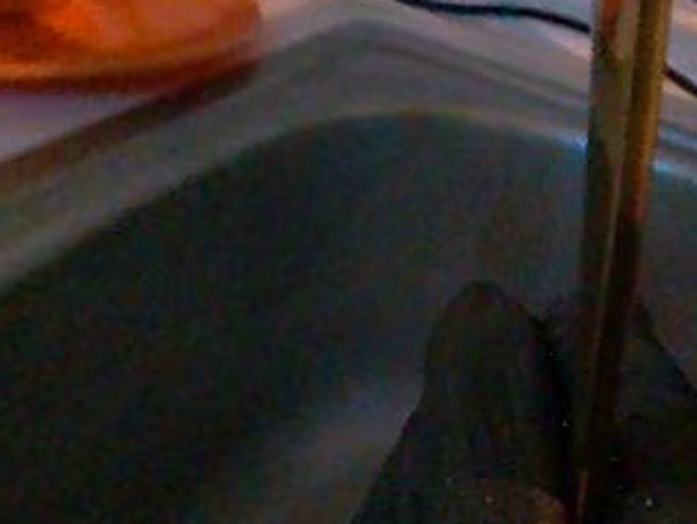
pixel [656, 522] camera depth (cm): 5.9
nearer item, pixel [95, 110] vs pixel [457, 444]: pixel [457, 444]
estimated depth of pixel [95, 105] (cm): 28.4
pixel [20, 81] minus pixel [435, 468] depth (cm): 21.8
